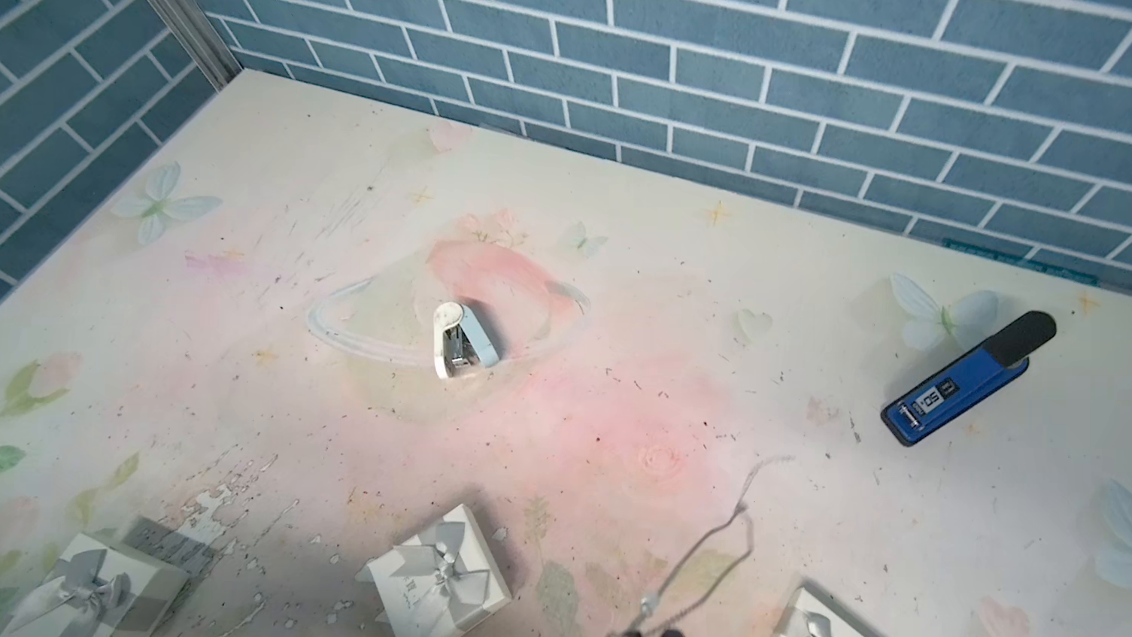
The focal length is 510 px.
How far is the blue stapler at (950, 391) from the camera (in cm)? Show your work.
Real span ≈ 16.3 cm
Edges: (890, 431), (1055, 322)
Apparent span = √((1055 − 890)² + (431 − 322)²) = 198 px
Depth = focal length × real span ÷ apparent span = 510 × 16.3 ÷ 198 = 42.0 cm
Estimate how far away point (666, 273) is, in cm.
53.6
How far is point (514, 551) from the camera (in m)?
0.41
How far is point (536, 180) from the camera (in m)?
0.59
